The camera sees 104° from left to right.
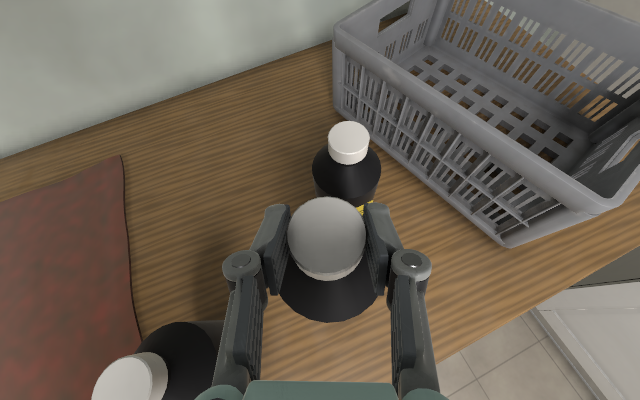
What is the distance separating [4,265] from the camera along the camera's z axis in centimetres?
42.1

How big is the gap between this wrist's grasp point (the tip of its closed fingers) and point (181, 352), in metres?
0.183

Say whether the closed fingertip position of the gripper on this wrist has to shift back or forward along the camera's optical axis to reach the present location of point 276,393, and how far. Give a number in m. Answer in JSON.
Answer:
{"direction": "back", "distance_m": 0.082}

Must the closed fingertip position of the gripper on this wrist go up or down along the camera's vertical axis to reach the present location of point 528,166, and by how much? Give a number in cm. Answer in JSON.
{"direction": "up", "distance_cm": 5.5}

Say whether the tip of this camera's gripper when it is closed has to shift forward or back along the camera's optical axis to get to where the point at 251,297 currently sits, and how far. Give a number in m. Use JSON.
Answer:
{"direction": "back", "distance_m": 0.048}

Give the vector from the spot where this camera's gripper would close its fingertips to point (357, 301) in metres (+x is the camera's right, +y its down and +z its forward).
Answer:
(0.020, 0.045, 0.024)

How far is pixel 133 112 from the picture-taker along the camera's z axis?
555mm

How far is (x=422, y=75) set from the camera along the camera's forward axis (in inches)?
21.19

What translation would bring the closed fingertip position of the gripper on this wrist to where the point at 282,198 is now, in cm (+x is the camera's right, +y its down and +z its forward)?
(-7.0, -2.2, 31.4)

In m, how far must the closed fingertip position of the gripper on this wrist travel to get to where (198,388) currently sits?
0.191

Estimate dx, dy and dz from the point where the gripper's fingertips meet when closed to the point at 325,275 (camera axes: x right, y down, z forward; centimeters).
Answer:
(-0.1, 1.7, -1.5)

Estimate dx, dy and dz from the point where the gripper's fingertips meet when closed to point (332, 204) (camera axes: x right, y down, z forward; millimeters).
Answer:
(3, -17, 0)

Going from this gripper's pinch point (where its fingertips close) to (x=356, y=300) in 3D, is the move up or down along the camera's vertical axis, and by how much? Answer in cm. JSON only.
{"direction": "down", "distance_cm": 4.4}

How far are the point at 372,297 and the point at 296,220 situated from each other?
0.078 m

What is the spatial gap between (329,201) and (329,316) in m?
0.077

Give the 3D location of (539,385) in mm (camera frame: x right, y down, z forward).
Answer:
(900, 761, 1034)

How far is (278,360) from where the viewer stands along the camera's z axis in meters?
0.347

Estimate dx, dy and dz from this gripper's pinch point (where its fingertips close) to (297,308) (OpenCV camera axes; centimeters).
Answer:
(-1.8, 5.1, 2.9)

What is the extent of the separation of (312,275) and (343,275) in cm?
1.6

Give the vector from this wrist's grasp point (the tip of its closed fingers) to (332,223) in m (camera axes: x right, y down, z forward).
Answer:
(0.003, -0.007, -0.005)
